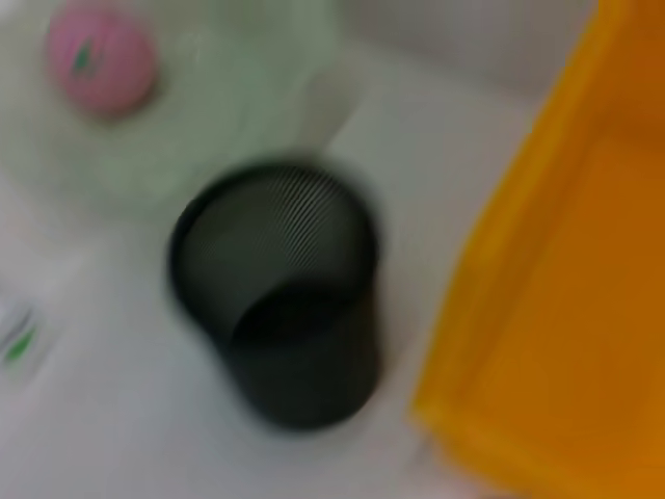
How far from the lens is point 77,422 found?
0.321m

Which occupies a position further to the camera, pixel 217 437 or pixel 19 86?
pixel 19 86

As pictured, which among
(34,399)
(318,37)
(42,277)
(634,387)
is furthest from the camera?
(318,37)

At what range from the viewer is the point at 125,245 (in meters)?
0.377

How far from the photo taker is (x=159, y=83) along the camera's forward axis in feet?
1.437

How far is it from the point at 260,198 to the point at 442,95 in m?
0.196

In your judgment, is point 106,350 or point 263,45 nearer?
point 106,350

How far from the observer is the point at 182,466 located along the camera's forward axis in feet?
0.998

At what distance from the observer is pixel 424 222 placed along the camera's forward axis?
1.195 feet

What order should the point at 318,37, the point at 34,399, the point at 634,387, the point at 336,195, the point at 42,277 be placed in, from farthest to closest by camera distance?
the point at 318,37
the point at 42,277
the point at 34,399
the point at 634,387
the point at 336,195

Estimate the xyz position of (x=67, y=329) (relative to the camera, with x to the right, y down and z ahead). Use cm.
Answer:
(-15.0, 4.3, 35.1)

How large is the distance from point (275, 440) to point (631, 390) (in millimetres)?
169

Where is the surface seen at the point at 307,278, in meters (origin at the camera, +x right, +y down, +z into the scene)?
(-0.016, 0.014, 0.313)

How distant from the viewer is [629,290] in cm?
32.3

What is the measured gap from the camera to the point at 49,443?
1.038 feet

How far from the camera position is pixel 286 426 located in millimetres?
305

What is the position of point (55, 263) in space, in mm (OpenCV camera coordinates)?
(-167, 8, 375)

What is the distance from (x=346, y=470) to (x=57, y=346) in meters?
0.172

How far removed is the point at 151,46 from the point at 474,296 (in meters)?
0.316

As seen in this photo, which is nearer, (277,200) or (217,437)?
(277,200)

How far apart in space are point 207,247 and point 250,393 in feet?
0.213

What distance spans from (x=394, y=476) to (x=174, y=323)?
0.469ft

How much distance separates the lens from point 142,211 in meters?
0.386
